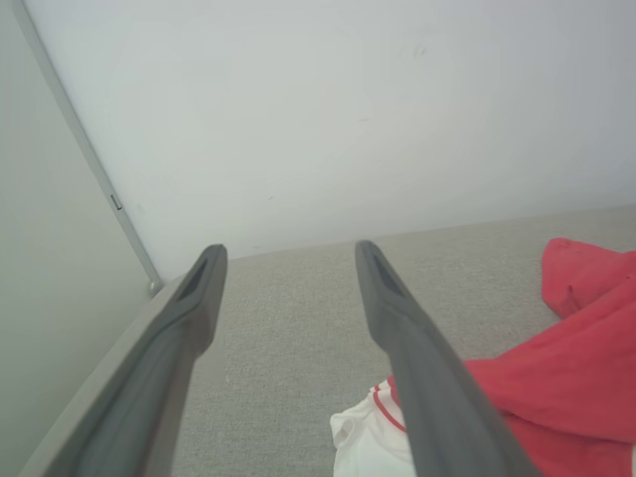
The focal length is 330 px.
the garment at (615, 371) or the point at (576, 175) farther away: point at (576, 175)
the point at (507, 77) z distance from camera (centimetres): 54.0
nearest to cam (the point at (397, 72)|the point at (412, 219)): point at (397, 72)
